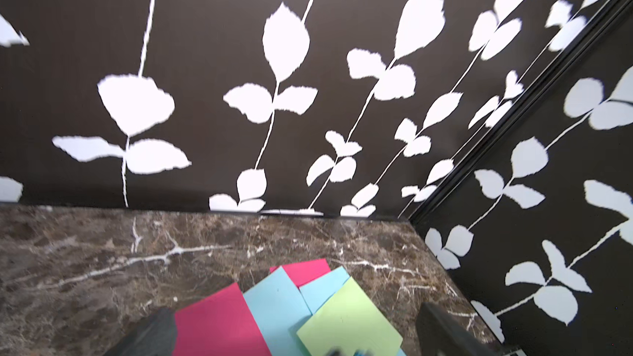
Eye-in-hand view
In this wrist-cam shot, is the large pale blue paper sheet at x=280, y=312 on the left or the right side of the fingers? left
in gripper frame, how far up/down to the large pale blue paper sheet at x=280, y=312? 12.7 in down
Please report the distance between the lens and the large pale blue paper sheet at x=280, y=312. approx. 17.7 in
